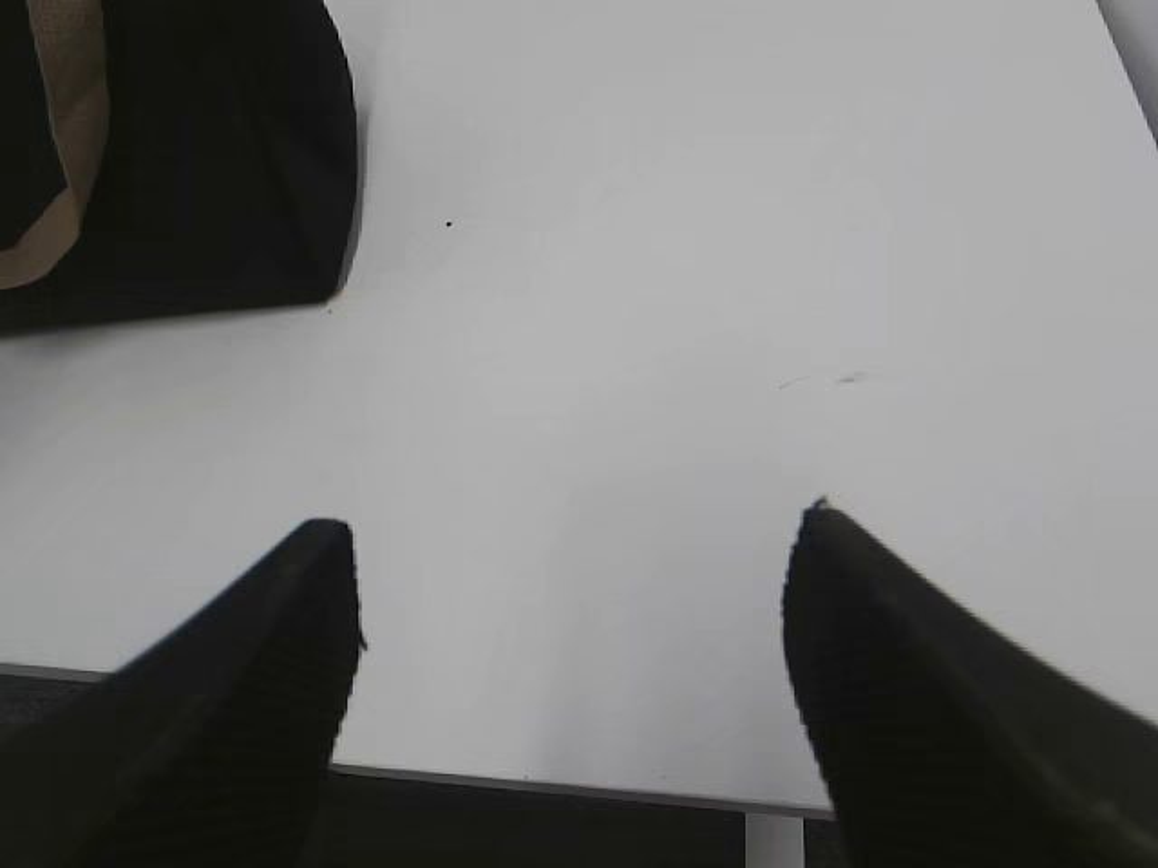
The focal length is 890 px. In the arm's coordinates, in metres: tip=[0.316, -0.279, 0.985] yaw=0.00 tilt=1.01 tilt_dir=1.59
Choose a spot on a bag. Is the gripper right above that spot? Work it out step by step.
Bag: pixel (201, 147)
Spot straight below the gripper: (590, 835)
Offset right in the picture ≈ -0.156 m
Offset up in the picture ≈ 0.255 m
Picture right, in the arm's axes = (cos(yaw), sin(yaw)) = (cos(0.00), sin(0.00)) = (1.000, 0.000)
Picture up, in the arm's axes = (-sin(yaw), cos(yaw)) = (0.000, 1.000)
Move = offset right × picture right + offset up × picture up = -0.156 × (1.000, 0.000) + 0.255 × (0.000, 1.000) = (-0.156, 0.255) m
Target = tip + move = (0.316, -0.279) + (-0.156, 0.255) = (0.160, -0.024) m
Length of the move = √((-0.156)² + 0.255²) = 0.299 m
Lined up (within 0.02 m)? 0.299 ≥ 0.02, so no
